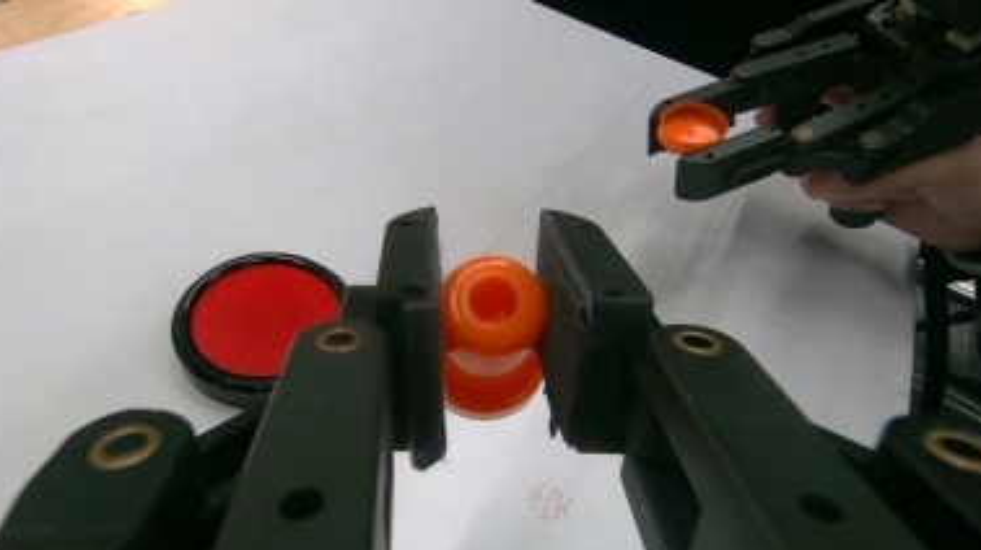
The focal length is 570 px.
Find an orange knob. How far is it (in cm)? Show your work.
Location: (491, 294)
Endpoints: (495, 258), (495, 416)
Apparent span = 416 - 258 = 158 px
Physical span ≈ 3.0 cm
Depth = focal length × physical span / apparent span = 570 × 3.0 / 158 = 10.8 cm
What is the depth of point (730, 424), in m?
0.061
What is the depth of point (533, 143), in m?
0.345
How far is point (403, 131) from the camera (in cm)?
33.1
